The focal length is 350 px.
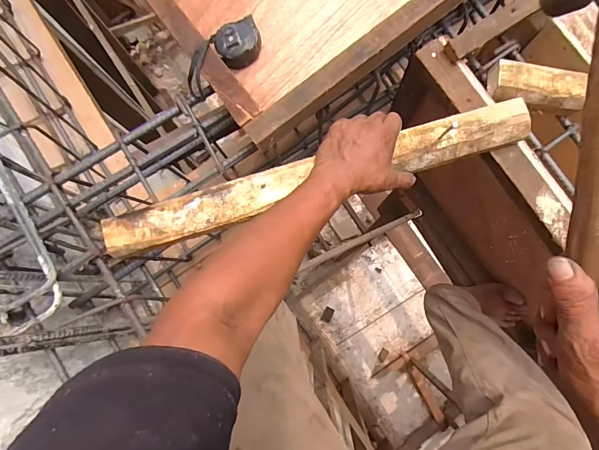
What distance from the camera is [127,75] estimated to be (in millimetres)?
2122

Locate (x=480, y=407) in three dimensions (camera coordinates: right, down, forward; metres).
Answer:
(0.296, 0.299, 0.556)

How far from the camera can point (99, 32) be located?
2.17 meters

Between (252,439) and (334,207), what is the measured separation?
29.6 centimetres

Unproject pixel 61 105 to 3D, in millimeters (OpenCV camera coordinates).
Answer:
(-578, -292, 914)

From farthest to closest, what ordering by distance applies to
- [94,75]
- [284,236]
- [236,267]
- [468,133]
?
[94,75]
[468,133]
[284,236]
[236,267]

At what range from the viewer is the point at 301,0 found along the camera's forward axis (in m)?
0.55

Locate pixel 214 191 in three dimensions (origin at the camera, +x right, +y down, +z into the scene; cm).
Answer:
(-11.4, -4.5, 49.2)

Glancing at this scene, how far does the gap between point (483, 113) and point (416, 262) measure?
1.61 meters

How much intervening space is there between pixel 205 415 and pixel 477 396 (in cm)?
53.6

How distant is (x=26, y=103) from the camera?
2.870 ft

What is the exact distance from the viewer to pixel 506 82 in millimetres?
503

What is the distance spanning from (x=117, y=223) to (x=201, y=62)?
25.2 centimetres

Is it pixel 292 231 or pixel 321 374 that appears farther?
pixel 321 374

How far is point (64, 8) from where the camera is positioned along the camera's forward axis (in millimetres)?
1827

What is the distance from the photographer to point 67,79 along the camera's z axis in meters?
0.94

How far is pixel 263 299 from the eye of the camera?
1.014ft

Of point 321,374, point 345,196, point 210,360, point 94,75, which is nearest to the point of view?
point 210,360

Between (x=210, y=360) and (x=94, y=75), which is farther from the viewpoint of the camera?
(x=94, y=75)

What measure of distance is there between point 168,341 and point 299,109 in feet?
1.13

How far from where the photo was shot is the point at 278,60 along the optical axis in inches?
21.33

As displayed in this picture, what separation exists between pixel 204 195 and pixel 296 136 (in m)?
0.45
